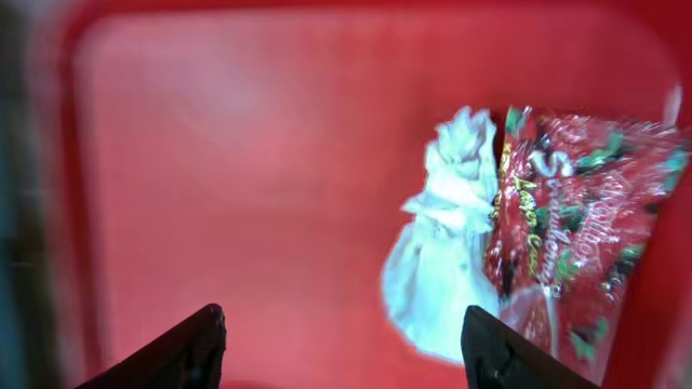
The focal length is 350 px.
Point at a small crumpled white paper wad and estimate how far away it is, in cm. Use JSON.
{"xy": [443, 259], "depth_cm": 11.3}
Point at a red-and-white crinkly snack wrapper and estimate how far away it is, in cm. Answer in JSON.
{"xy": [562, 205], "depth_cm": 12.0}
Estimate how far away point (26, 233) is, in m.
0.224
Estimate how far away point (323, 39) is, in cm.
14.6
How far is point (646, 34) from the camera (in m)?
0.113
